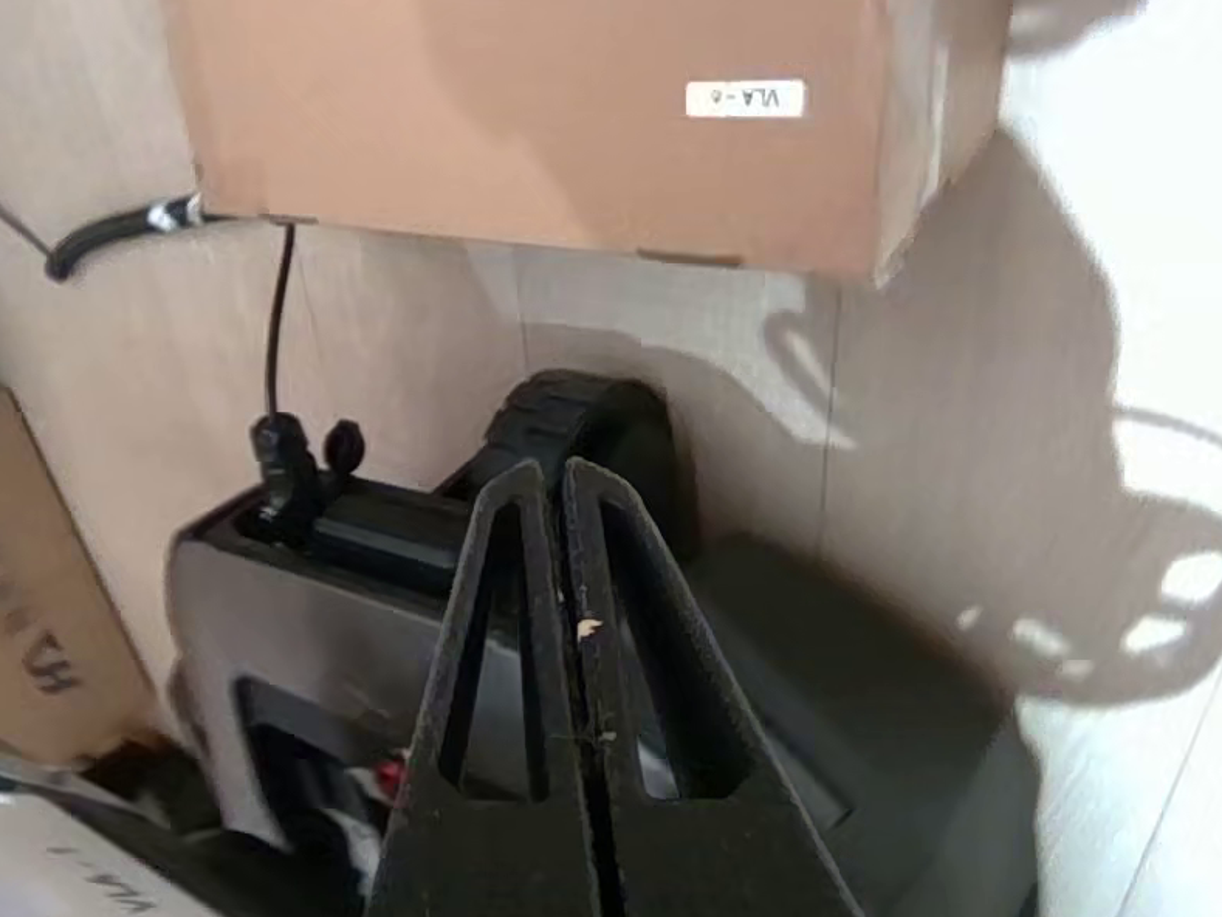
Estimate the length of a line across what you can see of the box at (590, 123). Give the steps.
Physical span ≈ 35.9 cm
Edge pixels: (188, 123), (995, 123)
Apparent span = 995 - 188 = 807 px
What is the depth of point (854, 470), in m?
0.542
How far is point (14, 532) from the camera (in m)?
1.230
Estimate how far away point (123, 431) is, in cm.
108.3
